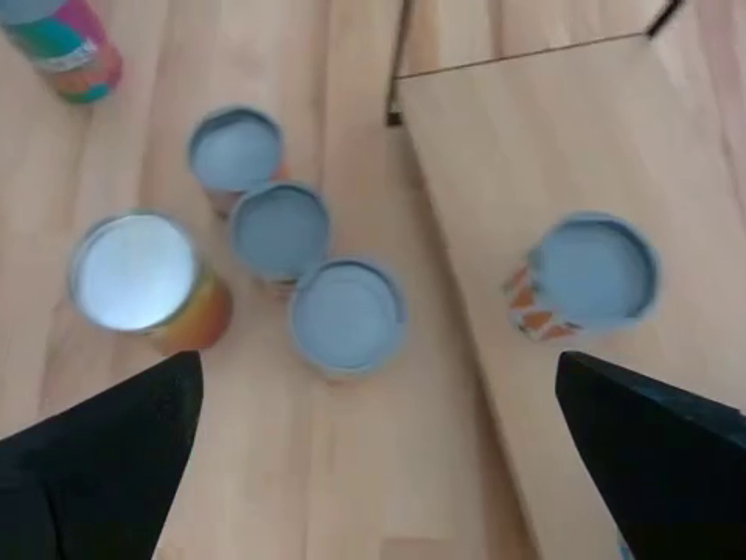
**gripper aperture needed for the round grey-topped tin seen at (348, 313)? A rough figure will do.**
6 cm

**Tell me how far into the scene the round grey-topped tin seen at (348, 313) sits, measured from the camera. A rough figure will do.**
28 cm

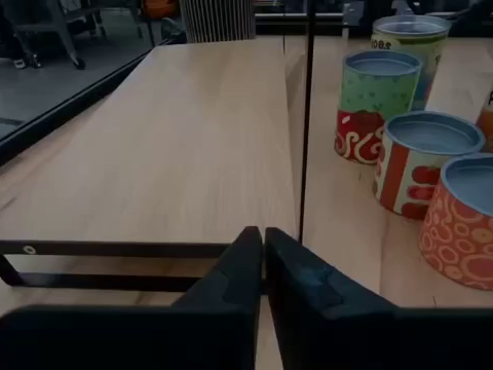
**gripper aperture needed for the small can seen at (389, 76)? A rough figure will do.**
6 cm

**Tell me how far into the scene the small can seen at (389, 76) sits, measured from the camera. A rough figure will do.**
25 cm

